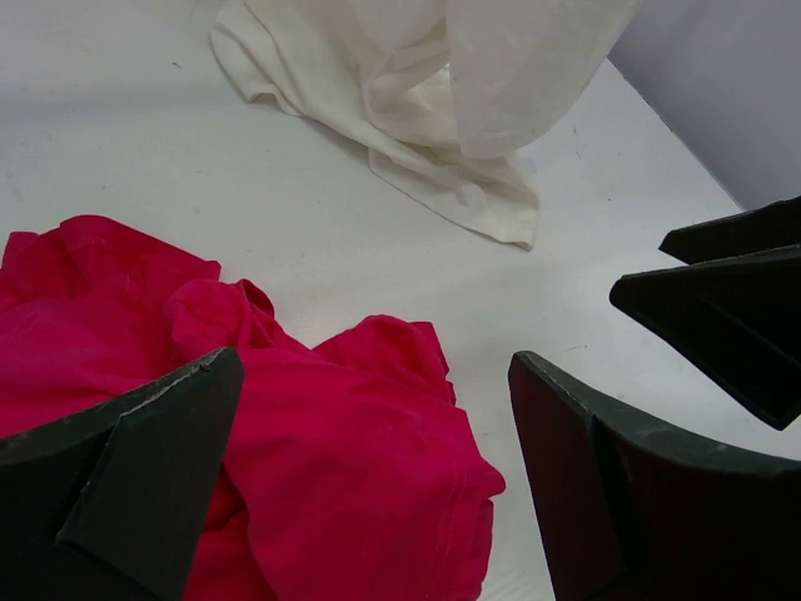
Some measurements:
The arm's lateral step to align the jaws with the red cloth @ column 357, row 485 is one centimetre to the left.
